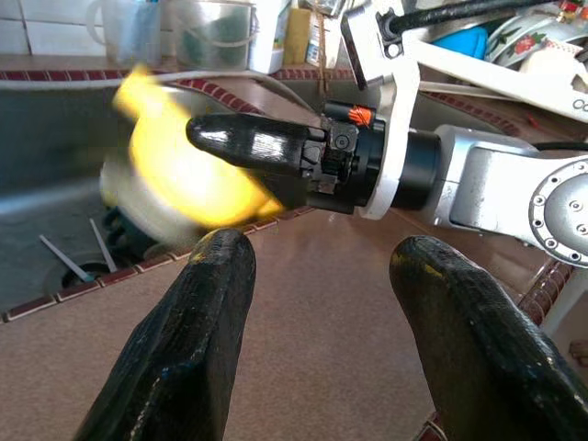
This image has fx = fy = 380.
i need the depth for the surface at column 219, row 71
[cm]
Estimated at 49.6 cm.
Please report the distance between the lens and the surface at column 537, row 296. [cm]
The depth is 24.8 cm.
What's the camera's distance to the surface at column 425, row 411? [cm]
Its depth is about 16.0 cm.
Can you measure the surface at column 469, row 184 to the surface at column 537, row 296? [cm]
It comes to 11.2 cm.
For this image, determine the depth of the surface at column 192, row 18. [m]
It's 0.451 m away.
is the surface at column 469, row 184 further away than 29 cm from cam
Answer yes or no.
No
